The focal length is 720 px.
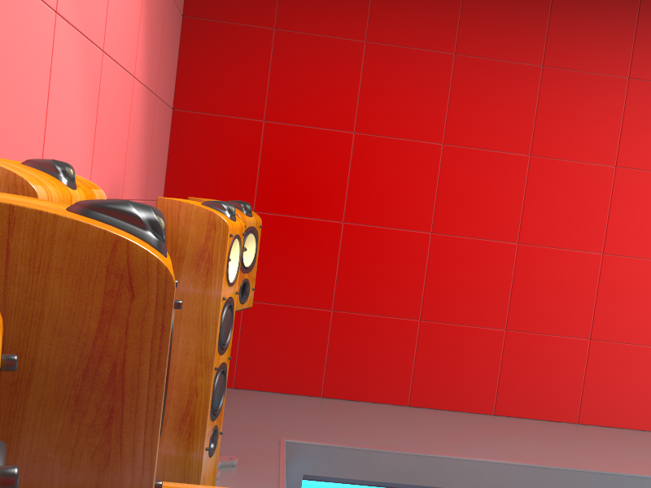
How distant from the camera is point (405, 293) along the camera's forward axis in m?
4.07

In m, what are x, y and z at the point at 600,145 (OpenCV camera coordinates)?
(1.55, -0.55, 4.08)

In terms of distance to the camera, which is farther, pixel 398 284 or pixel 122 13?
pixel 398 284

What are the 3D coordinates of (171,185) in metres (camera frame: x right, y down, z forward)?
(-0.84, -0.32, 3.96)

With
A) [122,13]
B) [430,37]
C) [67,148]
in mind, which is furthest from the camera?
[430,37]

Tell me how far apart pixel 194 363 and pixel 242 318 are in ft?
6.11

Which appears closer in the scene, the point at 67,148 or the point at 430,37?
the point at 67,148

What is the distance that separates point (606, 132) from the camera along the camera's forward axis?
13.4ft

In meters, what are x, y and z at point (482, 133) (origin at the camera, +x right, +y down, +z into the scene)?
(0.88, -0.62, 4.04)

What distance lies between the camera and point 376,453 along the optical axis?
3.29m

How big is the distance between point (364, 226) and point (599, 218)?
1.35m

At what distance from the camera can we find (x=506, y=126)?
4046 mm

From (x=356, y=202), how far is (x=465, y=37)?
3.56 feet

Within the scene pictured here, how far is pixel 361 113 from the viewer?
3997 millimetres

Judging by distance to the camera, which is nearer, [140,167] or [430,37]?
[140,167]

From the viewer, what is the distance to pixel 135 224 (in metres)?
0.77

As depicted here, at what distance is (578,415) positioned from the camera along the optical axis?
4.17m

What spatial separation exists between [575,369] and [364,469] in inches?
61.5

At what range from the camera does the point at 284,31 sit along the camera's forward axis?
3.95 m

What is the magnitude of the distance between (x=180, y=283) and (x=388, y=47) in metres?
2.32

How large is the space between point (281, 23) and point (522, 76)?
1.36 metres

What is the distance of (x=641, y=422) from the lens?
419cm

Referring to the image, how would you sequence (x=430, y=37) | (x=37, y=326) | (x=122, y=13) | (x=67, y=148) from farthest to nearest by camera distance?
1. (x=430, y=37)
2. (x=122, y=13)
3. (x=67, y=148)
4. (x=37, y=326)
